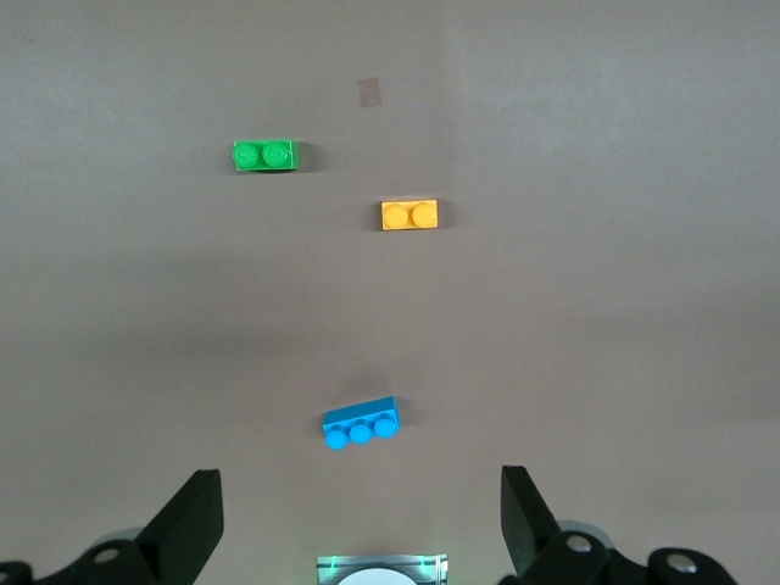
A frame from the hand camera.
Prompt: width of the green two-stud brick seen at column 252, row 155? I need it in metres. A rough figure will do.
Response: 0.03 metres wide.

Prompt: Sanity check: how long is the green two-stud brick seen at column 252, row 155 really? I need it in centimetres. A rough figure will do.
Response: Around 7 centimetres, longest side.

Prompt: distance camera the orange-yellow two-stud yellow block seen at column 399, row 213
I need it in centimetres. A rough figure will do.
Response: Close to 53 centimetres.

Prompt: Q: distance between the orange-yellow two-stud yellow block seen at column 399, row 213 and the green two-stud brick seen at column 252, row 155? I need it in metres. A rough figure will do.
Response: It comes to 0.17 metres.

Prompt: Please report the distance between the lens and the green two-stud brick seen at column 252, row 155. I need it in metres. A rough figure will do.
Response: The green two-stud brick seen at column 252, row 155 sits about 0.50 metres away.

